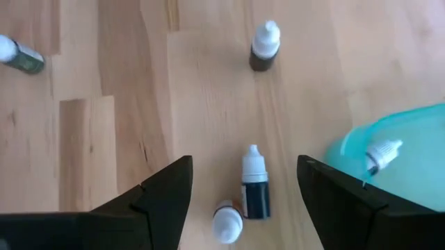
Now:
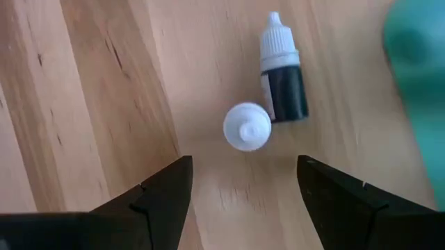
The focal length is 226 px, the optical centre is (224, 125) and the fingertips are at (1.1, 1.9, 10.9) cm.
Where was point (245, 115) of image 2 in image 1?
[225, 221]
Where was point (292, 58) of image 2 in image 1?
[262, 177]
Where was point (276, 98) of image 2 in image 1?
[249, 203]
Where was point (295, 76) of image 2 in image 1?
[264, 189]
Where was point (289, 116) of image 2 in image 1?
[257, 216]
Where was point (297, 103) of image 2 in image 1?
[264, 208]
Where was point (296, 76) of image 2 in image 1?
[264, 189]
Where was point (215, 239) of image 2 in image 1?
out of view
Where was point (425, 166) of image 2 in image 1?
out of view
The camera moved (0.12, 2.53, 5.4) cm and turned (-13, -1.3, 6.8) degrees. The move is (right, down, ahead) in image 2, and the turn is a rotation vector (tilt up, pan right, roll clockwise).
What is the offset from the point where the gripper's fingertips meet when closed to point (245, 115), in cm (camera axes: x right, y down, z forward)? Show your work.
Same point in image 1: (225, 221)
Lens distortion: small
Corrected for the turn = (225, 221) rotated by (13, 1.3, -6.8) degrees = (238, 164)
Shift in y = 164 - 115 = 49 px
Pixels from centre = 164 - 125 = 39 px
Depth = (focal length × move down - pixels from centre × move ahead) / shift = (226 × 2.53 - 39 × 5.4) / 49 = (571.78 - 210.6) / 49 = 361.18 / 49 = 7.4 cm
Right of the camera = (x - centre x) × depth / focal length = (245 - 224) × 7.4 / 226 = 0.7 cm
Down from the camera = (y - centre y) × depth / focal length = (115 - 125) × 7.4 / 226 = -0.3 cm
From the fingertips = (right, down, depth) - fingertips = (0.7, -0.3, 7.4) - (1.1, 1.9, 10.9) = (-0.4, -2.2, -3.5) cm
If I closed now, would that point be between the fingertips? no
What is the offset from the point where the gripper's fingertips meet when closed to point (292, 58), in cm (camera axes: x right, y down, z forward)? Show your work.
Same point in image 1: (262, 177)
Lens distortion: small
Corrected for the turn = (262, 177) rotated by (13, 1.3, -6.8) degrees = (269, 120)
Shift in y = 120 - 58 = 62 px
Pixels from centre = 120 - 125 = -5 px
Depth = (focal length × move down - pixels from centre × move ahead) / shift = (226 × 2.53 - (-5) × 5.4) / 62 = (571.78 - (-27)) / 62 = 598.78 / 62 = 9.7 cm
Right of the camera = (x - centre x) × depth / focal length = (292 - 224) × 9.7 / 226 = 2.9 cm
Down from the camera = (y - centre y) × depth / focal length = (58 - 125) × 9.7 / 226 = -2.9 cm
From the fingertips = (right, down, depth) - fingertips = (2.9, -2.9, 9.7) - (1.1, 1.9, 10.9) = (1.8, -4.8, -1.2) cm
If I closed now, would that point be between the fingertips? no
